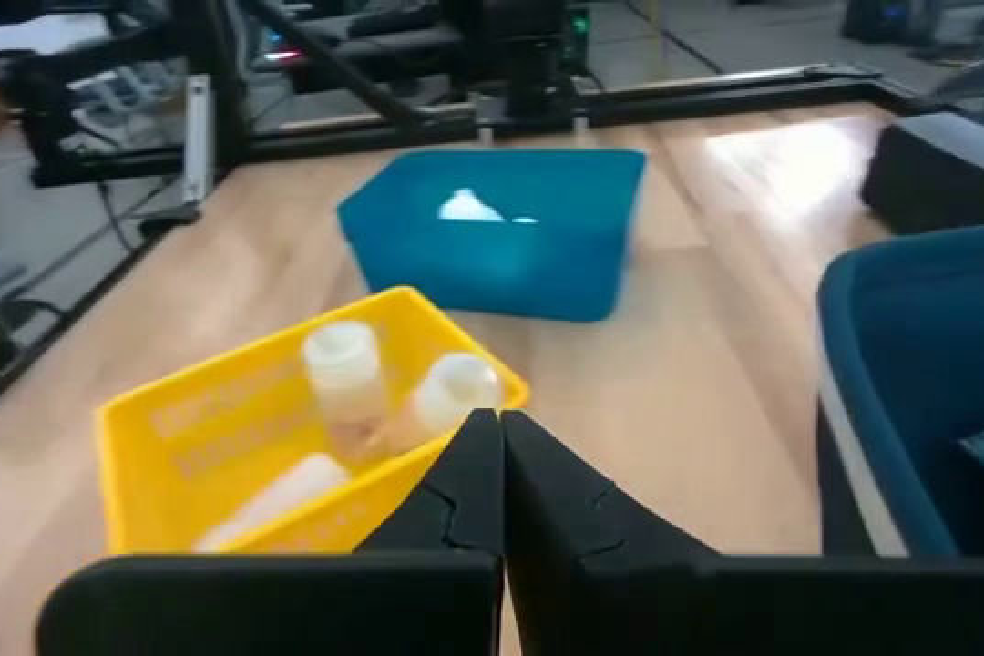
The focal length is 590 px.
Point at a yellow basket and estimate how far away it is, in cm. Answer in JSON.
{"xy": [201, 438], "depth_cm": 27.8}
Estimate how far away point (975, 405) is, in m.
0.179
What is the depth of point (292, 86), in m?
0.981
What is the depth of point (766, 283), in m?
0.371
